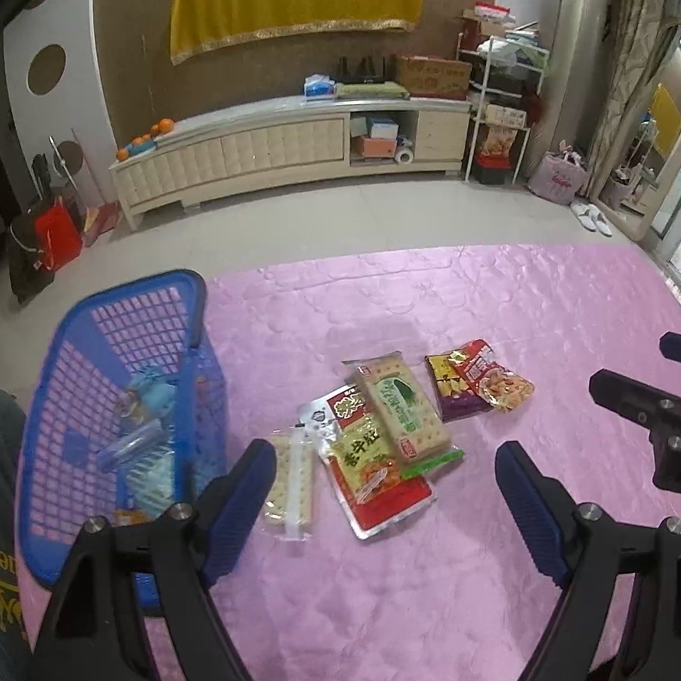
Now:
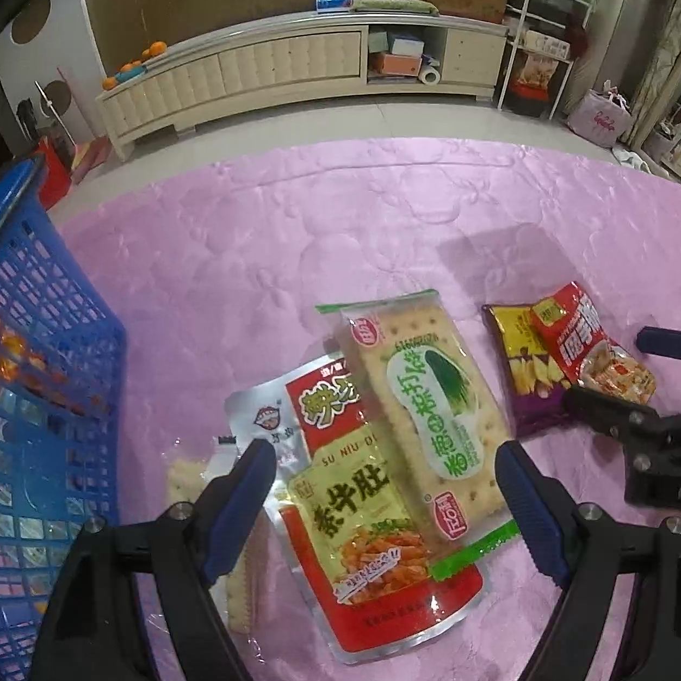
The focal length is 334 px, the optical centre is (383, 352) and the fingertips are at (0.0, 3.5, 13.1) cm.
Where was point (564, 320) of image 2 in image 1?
[468, 359]
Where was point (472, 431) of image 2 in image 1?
[417, 413]
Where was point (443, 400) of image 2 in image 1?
[403, 400]
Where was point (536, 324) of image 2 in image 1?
[452, 363]
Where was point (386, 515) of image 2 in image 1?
[379, 452]
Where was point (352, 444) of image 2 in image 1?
[362, 423]
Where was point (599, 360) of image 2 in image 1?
[492, 378]
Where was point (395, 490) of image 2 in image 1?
[383, 440]
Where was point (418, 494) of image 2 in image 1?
[393, 440]
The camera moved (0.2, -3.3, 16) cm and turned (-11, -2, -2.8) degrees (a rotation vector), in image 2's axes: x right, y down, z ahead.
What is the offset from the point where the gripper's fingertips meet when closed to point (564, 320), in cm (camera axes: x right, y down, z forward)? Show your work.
Match in image 1: (468, 359)
Lens distortion: too large to triangulate
Depth ≈ 15.8 cm
Right of the camera ≈ 9.6 cm
Down from the camera ≈ -1.7 cm
Offset = (right, down, depth) - fingertips = (9.6, -1.7, 15.8) - (0.0, 3.5, 13.1) = (9.6, -5.2, 2.7) cm
Would closing now pinch that exact spot? no
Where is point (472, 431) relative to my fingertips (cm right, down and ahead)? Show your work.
Match in image 1: (417, 413)
Lens distortion: small
With the camera's turn undone = (417, 413) rotated by (11, 2, 2.8) degrees = (427, 350)
Shift in y = 350 - 431 = -81 px
Pixels from centre = 350 - 352 = -2 px
Depth = (focal length · move down - pixels from centre · move ahead) / shift = (334 · (-3.3) - (-2) · 16) / (-81) = (-1102.2 - (-32)) / (-81) = -1070.2 / (-81) = 13.2 cm
Right of the camera ≈ 3.7 cm
Down from the camera ≈ 3.2 cm
Offset = (right, down, depth) - fingertips = (3.7, 3.2, 13.2) - (0.0, 3.5, 13.1) = (3.7, -0.3, 0.1) cm
Would closing now pinch that exact spot? maybe
